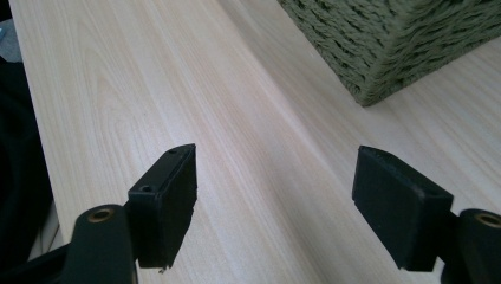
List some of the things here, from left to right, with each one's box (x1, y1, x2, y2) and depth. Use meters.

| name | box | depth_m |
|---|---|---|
| black fabric | [0, 63, 52, 271] | 0.287 |
| green woven basket | [279, 0, 501, 106] | 0.133 |

